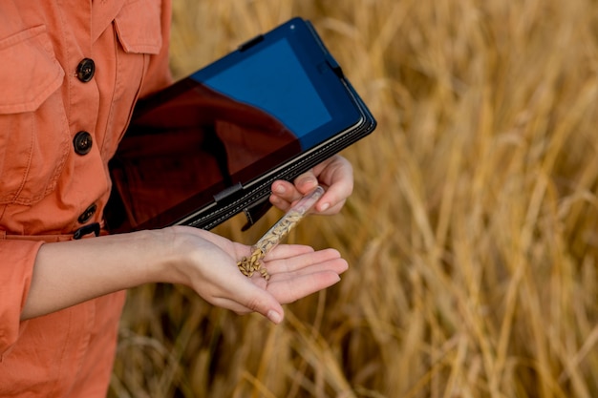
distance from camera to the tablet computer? 102.5 centimeters
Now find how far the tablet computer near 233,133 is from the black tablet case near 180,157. 5.2 centimeters
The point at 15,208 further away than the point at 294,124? no
